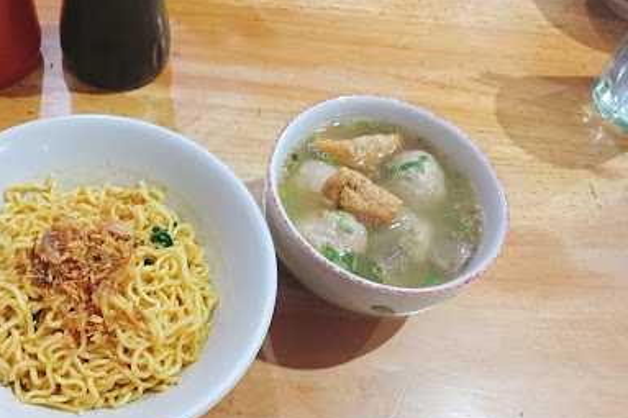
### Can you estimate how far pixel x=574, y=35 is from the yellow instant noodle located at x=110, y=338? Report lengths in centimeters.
41.4 cm.

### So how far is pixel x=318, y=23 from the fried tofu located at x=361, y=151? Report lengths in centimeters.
18.0 cm.

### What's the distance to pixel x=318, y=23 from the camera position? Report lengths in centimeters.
70.2 cm.

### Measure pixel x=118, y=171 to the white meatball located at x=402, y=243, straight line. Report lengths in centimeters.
15.3 cm.

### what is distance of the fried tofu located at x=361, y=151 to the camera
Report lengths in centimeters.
55.1 cm.

